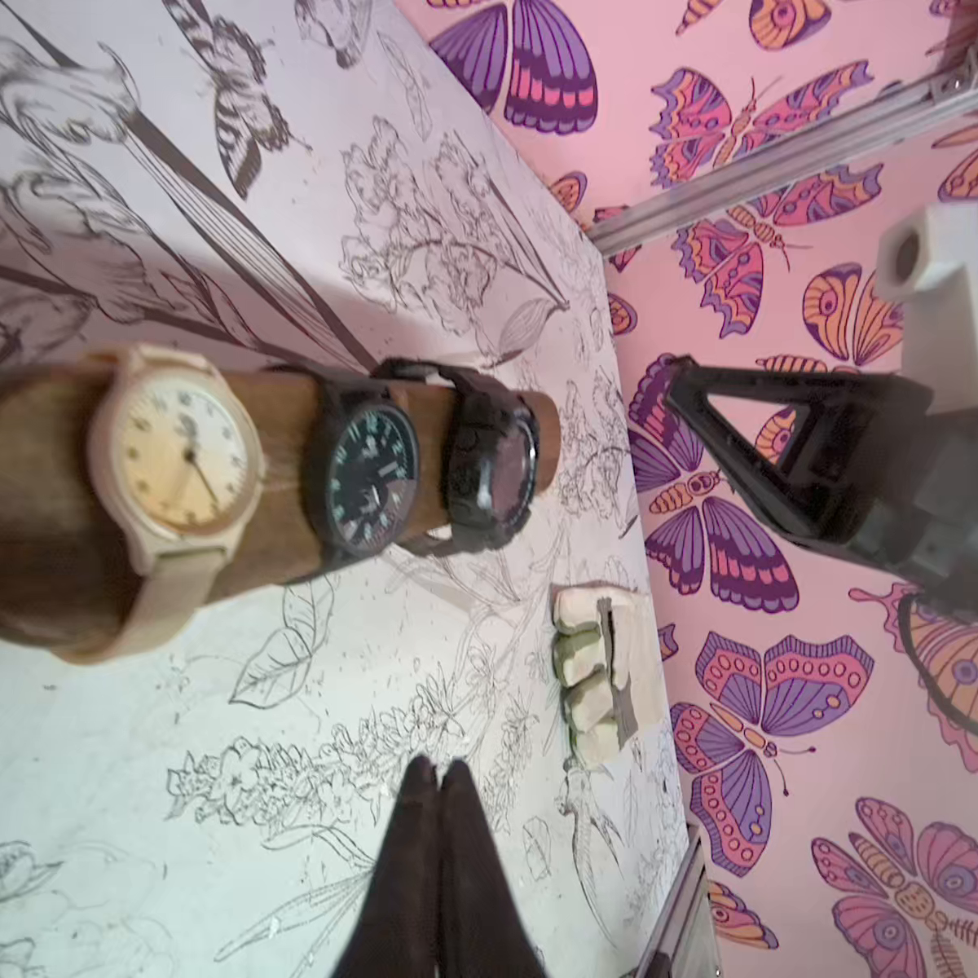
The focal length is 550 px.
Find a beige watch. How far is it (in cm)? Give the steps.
Pixel: (178, 461)
Edges: (158, 646), (185, 352)
Span in the image = sqrt((185 - 158)^2 + (646 - 352)^2) = 295 px
Physical span: about 5.5 cm
Distance from the camera = focal length * physical span / span in the image = 550 * 5.5 / 295 = 10.3 cm
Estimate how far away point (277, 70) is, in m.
0.278
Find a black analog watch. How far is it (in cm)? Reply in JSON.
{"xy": [371, 473], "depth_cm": 14.9}
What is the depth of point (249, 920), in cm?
19.7
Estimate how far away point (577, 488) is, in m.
0.533
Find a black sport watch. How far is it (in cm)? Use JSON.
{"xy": [491, 470], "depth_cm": 18.6}
